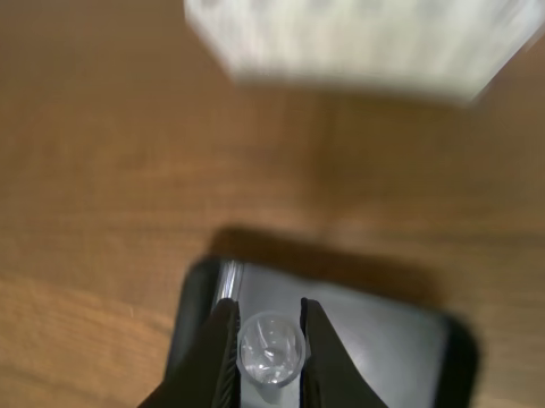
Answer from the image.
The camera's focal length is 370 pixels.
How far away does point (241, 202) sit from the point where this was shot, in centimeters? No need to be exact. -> about 29 centimeters
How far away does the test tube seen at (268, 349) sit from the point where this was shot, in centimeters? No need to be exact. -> about 8 centimeters
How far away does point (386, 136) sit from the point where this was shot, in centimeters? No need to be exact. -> about 27 centimeters
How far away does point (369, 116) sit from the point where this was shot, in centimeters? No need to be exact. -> about 28 centimeters
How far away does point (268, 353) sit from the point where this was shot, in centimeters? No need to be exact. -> about 8 centimeters
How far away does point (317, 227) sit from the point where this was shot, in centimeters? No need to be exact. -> about 28 centimeters
